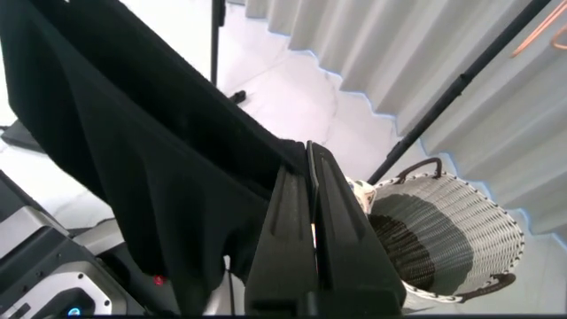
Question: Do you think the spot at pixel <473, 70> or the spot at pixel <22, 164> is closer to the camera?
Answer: The spot at pixel <473, 70>

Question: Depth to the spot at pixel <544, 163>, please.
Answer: 1.18 m

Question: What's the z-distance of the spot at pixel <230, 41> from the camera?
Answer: 1.64 m

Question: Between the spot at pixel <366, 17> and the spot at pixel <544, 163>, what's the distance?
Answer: 1.01 m

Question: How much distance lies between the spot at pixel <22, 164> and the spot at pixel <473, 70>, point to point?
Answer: 1.36 m

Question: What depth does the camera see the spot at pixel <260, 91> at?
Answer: 1.48 m

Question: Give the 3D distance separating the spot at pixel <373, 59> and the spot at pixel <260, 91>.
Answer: 0.60 m

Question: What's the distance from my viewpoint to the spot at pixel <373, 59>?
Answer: 1.48 m

